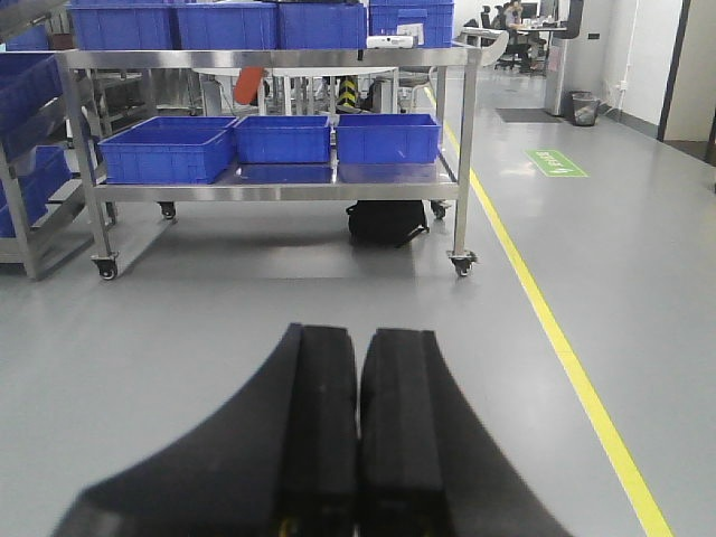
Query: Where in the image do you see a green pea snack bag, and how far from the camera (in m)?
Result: I'd need a view that shows the green pea snack bag, and this one doesn't.
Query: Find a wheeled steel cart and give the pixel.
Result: (270, 194)
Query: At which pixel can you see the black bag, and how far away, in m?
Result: (386, 222), 2.48 m
